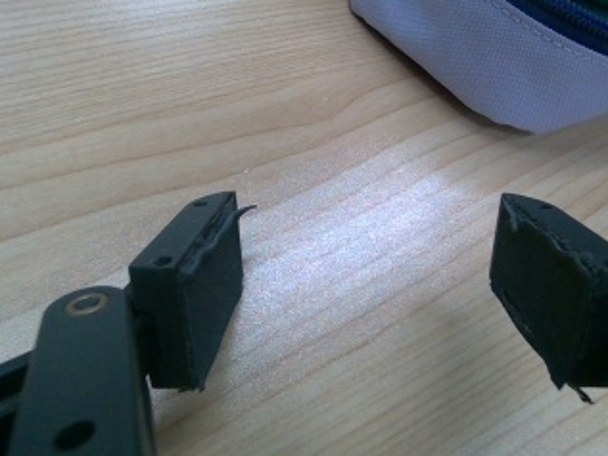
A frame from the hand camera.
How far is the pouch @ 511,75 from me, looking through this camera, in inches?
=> about 4.9 inches
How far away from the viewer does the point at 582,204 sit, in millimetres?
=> about 135 millimetres
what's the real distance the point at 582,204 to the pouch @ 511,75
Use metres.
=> about 0.052 metres
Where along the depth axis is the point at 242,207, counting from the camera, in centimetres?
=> about 11.7 centimetres
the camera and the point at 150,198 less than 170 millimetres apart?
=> yes
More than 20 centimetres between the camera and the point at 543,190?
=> no
